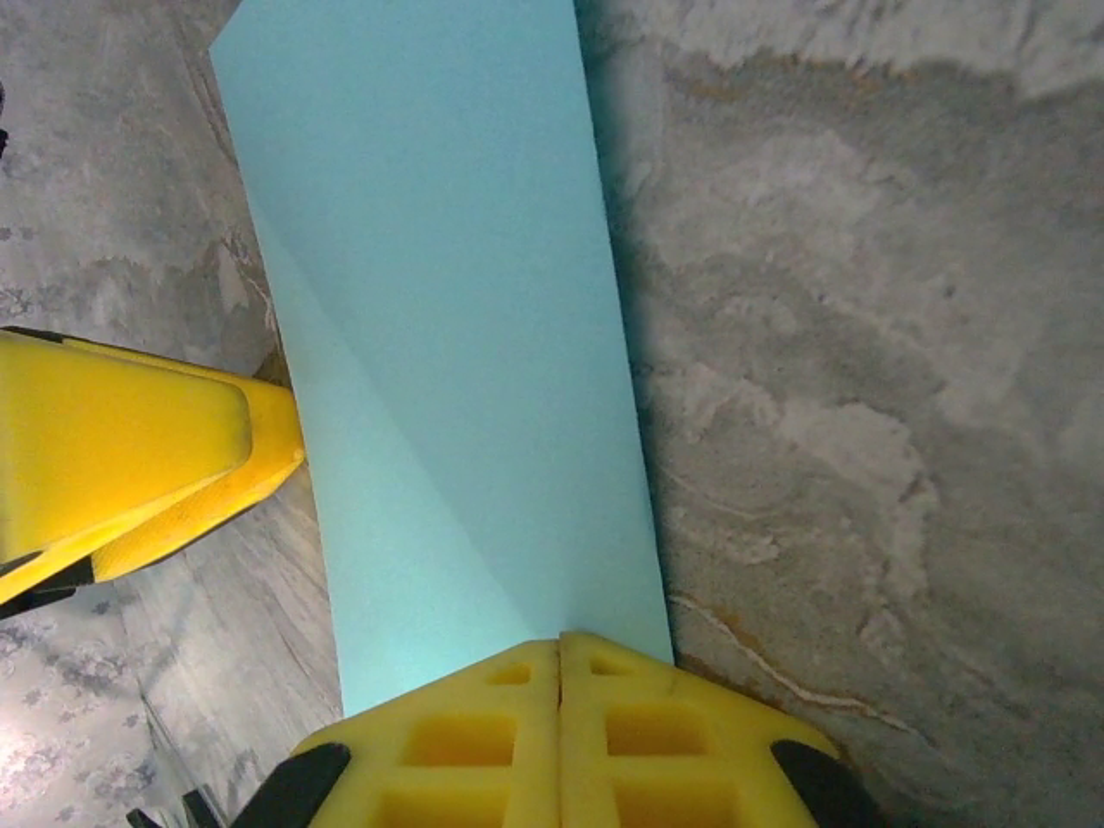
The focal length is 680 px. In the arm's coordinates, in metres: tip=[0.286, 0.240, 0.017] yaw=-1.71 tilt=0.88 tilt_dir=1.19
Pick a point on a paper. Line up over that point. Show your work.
Paper: at (411, 133)
Going straight down, the gripper lands at: (572, 664)
Error right in the image ≈ -0.027 m
Error up in the image ≈ 0.073 m
Image right, in the arm's axes = (cos(yaw), sin(yaw)) = (cos(-1.71), sin(-1.71)) = (-0.139, -0.990)
Image up, in the arm's axes = (-sin(yaw), cos(yaw)) = (0.990, -0.139)
Move = error right × image right + error up × image up = -0.027 × (-0.139, -0.990) + 0.073 × (0.990, -0.139) = (0.076, 0.017) m
Target = tip + move = (0.286, 0.240) + (0.076, 0.017) = (0.362, 0.257) m
Length of the move = √(0.076² + 0.017²) = 0.078 m
Lined up to begin with (within 0.02 m)? 0.078 ≥ 0.02, so no
